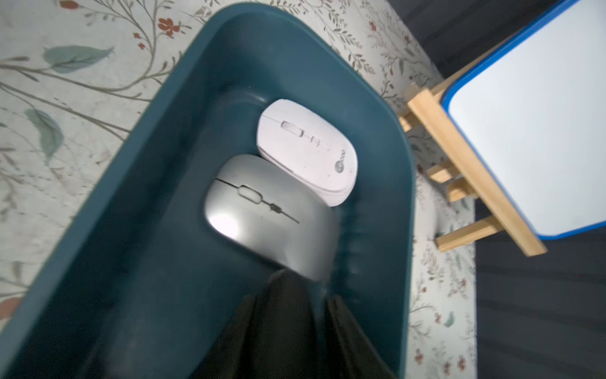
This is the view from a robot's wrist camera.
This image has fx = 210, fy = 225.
Best lateral move for the gripper to line up with the silver mouse at (262, 208): left.
As the camera sees it, getting the white boxed mouse at (301, 144) to the silver mouse at (262, 208) takes a move of 2.6 cm left, 4.2 cm down and 2.0 cm back.
